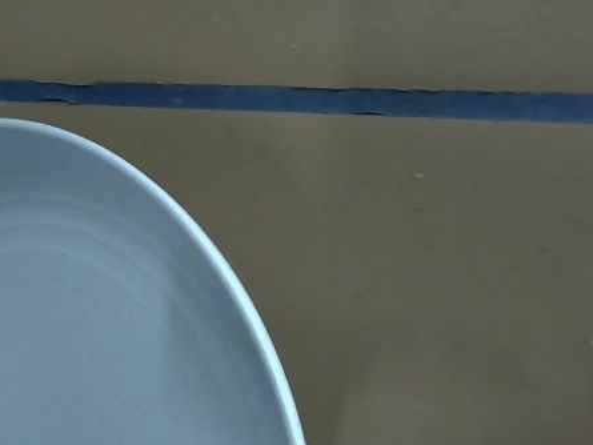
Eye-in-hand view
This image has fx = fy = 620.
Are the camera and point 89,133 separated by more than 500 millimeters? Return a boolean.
false
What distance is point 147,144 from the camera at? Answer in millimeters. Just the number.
244
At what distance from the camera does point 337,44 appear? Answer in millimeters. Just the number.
230
